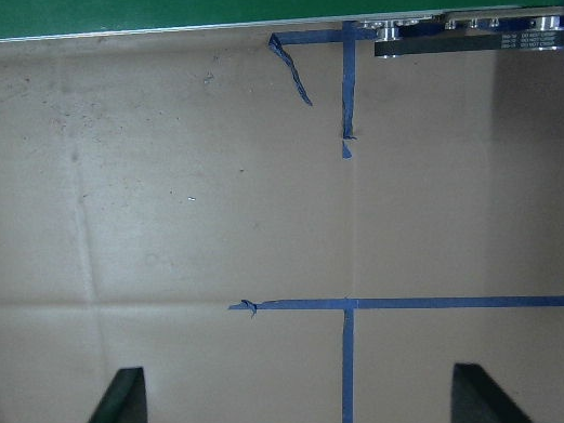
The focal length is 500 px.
I'd like the distance from the camera to point (274, 117). Tell me briefly.
Along the camera's viewing axis, point (274, 117) is 43.0 cm out.
Check: point (528, 2) nearer than 20 cm to camera? Return a boolean.
False
Say whether point (307, 40) is located less than 18 cm from the camera that shot this. Return a boolean.
False
